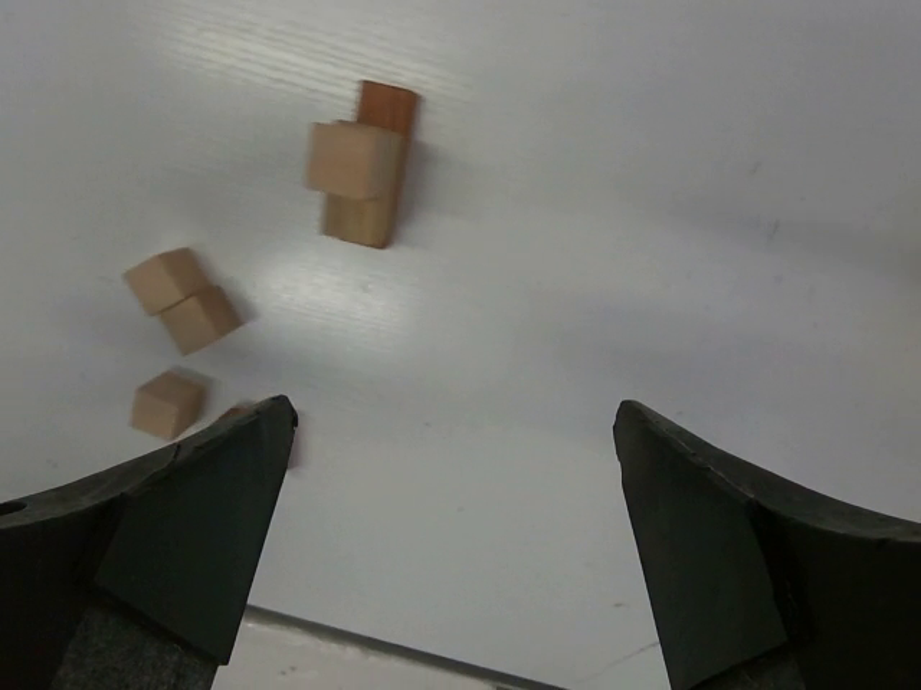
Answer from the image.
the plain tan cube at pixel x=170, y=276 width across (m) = 0.040
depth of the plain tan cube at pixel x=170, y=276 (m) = 0.334
